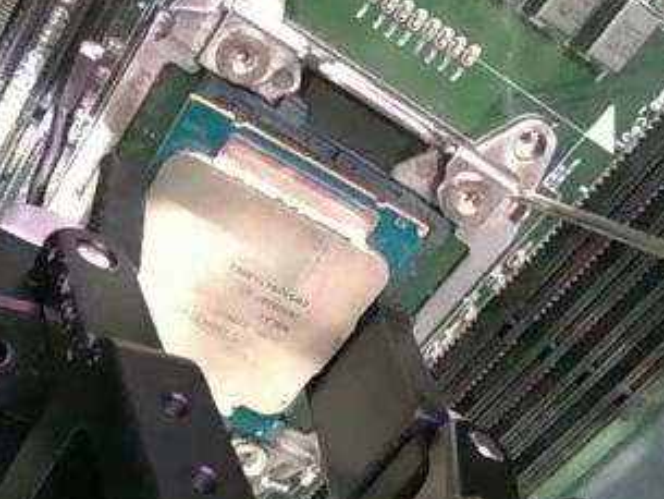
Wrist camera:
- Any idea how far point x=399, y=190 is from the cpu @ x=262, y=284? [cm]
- 3.0 cm
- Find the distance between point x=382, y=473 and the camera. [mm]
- 134 mm
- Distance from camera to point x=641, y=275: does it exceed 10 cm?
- yes
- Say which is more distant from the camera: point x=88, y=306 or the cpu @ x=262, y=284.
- the cpu @ x=262, y=284
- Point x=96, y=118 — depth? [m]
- 0.148 m
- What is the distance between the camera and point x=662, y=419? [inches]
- 7.5 in
